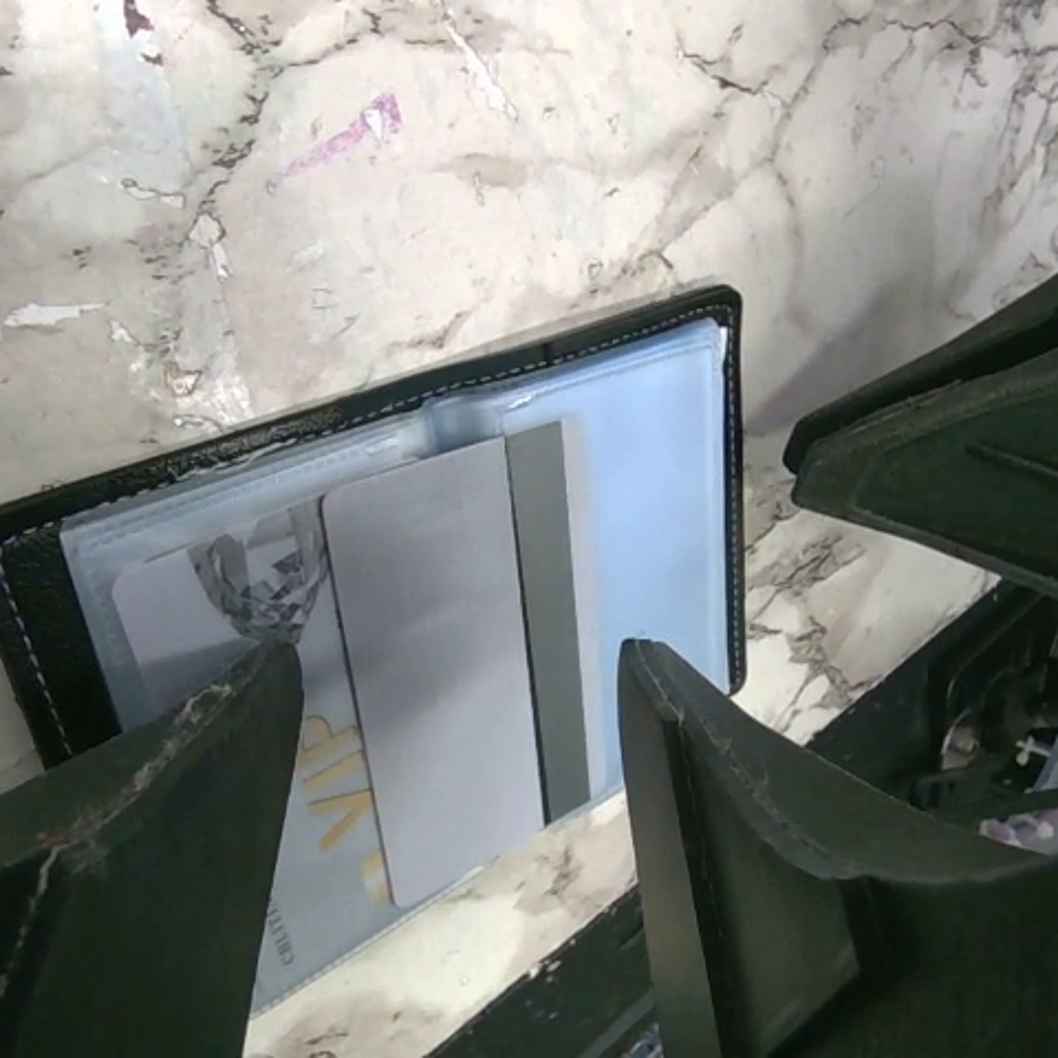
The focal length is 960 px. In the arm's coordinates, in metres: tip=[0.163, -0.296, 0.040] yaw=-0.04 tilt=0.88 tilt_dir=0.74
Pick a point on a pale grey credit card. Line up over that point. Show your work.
Pale grey credit card: pixel (419, 523)
Going straight down, the gripper lands at: (385, 621)
Error right in the image ≈ 0.008 m
Error up in the image ≈ 0.016 m
Image right, in the arm's axes = (cos(yaw), sin(yaw)) = (cos(-0.04), sin(-0.04)) = (0.999, -0.040)
Image up, in the arm's axes = (-sin(yaw), cos(yaw)) = (0.040, 0.999)
Move = error right × image right + error up × image up = 0.008 × (0.999, -0.040) + 0.016 × (0.040, 0.999) = (0.009, 0.016) m
New position = tip + move = (0.163, -0.296) + (0.009, 0.016) = (0.172, -0.280) m
Length of the move = √(0.009² + 0.016²) = 0.018 m
Lined up before the move (within 0.02 m)? 0.018 < 0.02, so yes
